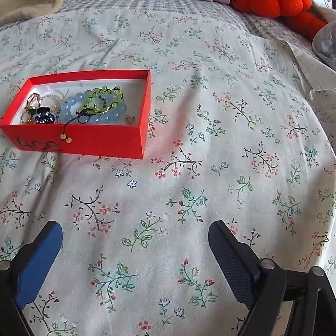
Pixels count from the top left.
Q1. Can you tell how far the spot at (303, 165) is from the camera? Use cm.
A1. 24.6

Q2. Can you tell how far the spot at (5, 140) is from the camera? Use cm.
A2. 22.5

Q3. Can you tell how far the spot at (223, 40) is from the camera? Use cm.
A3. 38.9

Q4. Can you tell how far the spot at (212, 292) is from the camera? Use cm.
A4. 16.5

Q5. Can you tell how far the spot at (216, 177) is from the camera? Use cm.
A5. 22.7

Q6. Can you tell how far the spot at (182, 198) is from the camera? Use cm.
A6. 21.1

